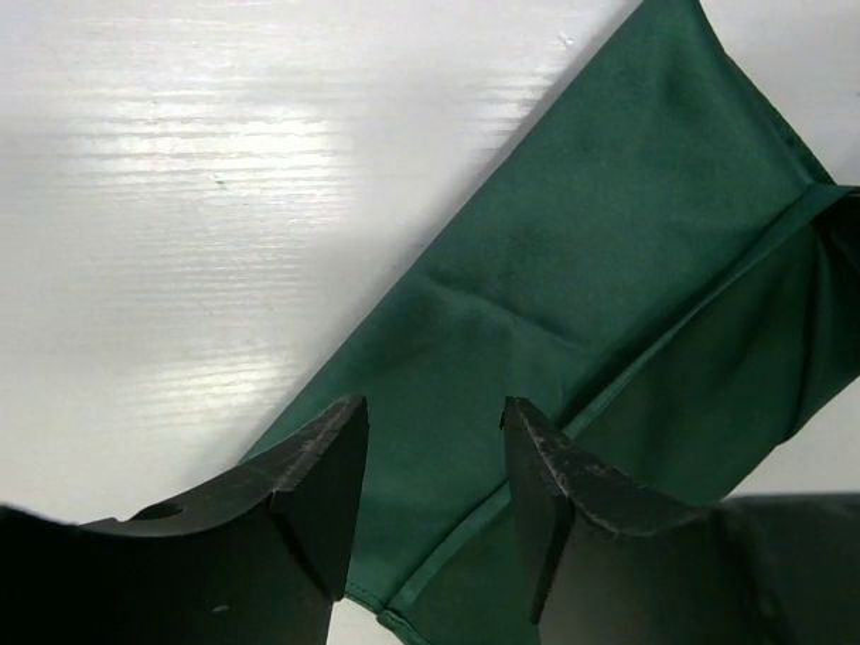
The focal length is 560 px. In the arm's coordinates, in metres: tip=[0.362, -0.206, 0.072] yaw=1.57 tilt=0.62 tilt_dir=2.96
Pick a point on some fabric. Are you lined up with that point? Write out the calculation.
Fabric: at (637, 279)
Going straight down, the gripper lands at: (420, 347)
Gap right in the picture ≈ 0.082 m
Gap up in the picture ≈ 0.023 m
Picture right, in the arm's axes = (cos(yaw), sin(yaw)) = (cos(1.57), sin(1.57)) = (0.001, 1.000)
Picture up, in the arm's axes = (-sin(yaw), cos(yaw)) = (-1.000, 0.001)
Move = gap right × picture right + gap up × picture up = 0.082 × (0.001, 1.000) + 0.023 × (-1.000, 0.001) = (-0.023, 0.082) m
Goal = tip + move = (0.362, -0.206) + (-0.023, 0.082) = (0.339, -0.124) m
Distance to move = √((-0.023)² + 0.082²) = 0.085 m
Lined up (within 0.02 m)? 0.085 ≥ 0.02, so no
